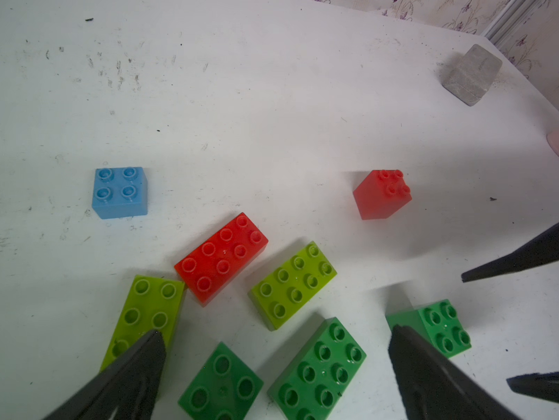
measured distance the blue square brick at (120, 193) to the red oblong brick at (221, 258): 0.088 m
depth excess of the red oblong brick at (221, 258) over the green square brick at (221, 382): 0.047 m
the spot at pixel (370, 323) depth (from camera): 0.197 m
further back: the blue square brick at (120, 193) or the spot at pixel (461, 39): the spot at pixel (461, 39)
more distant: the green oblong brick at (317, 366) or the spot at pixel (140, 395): the green oblong brick at (317, 366)
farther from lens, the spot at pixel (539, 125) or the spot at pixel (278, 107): the spot at pixel (539, 125)
